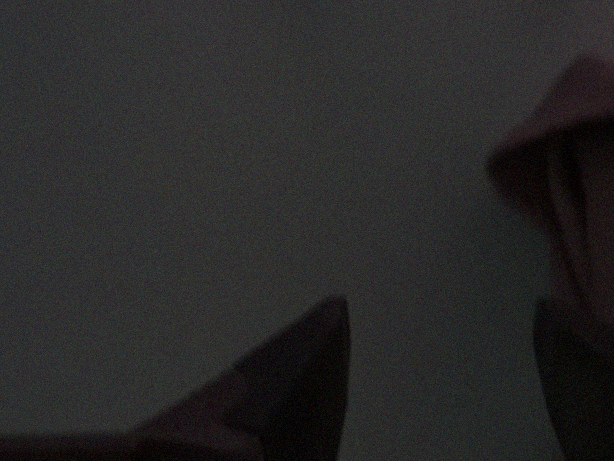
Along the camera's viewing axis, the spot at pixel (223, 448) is 5.1 centimetres out.
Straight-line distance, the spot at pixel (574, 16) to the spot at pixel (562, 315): 56.3 centimetres.
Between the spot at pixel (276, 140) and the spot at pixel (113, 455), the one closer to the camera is the spot at pixel (113, 455).
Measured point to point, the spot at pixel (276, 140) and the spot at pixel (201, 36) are 14.1 centimetres apart.
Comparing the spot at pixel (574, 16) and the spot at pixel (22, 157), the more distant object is the spot at pixel (574, 16).
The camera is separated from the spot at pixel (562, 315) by 9.0 centimetres.
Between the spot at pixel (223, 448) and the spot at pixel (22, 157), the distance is 39.7 centimetres.
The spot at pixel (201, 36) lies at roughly 49.1 centimetres from the camera.
